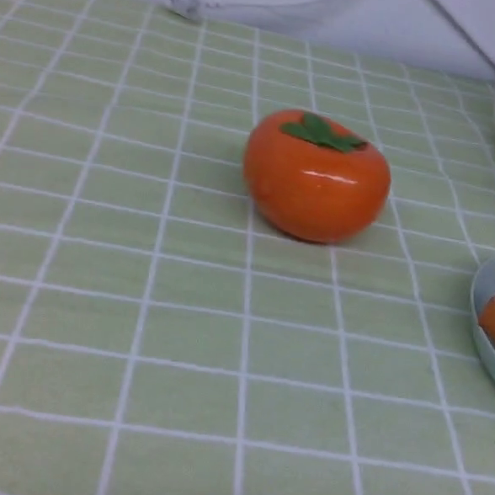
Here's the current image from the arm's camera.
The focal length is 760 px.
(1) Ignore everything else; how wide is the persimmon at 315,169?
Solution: 8.1 cm
